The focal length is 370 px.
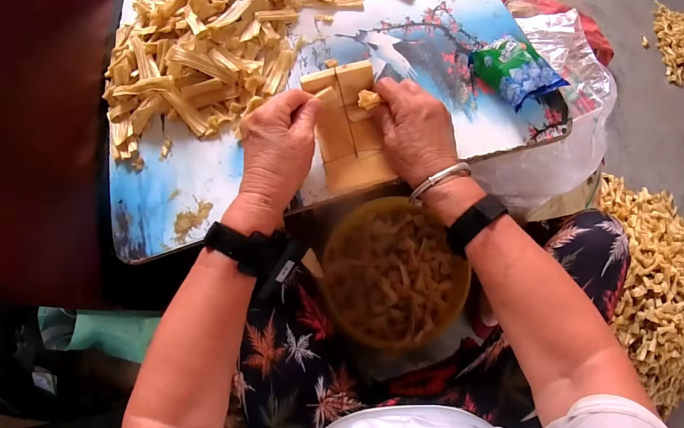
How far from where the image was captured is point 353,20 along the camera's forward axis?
1.489 ft

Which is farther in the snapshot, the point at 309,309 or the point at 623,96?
the point at 623,96

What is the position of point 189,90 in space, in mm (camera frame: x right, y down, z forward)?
(-188, -157, 417)

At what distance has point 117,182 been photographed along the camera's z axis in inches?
16.93

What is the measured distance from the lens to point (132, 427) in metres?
0.219

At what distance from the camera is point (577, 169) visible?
47.2cm

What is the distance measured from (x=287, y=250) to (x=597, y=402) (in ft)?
0.983

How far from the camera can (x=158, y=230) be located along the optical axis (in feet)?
1.328

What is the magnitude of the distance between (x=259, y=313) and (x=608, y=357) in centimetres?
37.4

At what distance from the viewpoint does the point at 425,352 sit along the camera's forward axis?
74.4cm

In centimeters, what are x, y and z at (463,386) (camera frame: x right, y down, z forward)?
(16.3, 22.7, 43.8)

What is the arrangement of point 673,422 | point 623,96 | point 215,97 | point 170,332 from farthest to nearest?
point 623,96 → point 673,422 → point 215,97 → point 170,332

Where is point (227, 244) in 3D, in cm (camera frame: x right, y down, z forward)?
(-9.2, 2.4, 29.1)

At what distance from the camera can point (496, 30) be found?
43.2cm

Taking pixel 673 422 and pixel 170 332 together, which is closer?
pixel 170 332

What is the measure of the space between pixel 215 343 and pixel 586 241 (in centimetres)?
42.1

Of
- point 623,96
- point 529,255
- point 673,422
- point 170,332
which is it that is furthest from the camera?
point 623,96

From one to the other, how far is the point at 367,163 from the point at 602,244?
300 millimetres

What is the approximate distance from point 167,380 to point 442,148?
1.016ft

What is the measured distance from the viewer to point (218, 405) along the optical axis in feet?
0.872

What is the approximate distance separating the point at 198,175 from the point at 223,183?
37 millimetres

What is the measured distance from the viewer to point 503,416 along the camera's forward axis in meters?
0.375
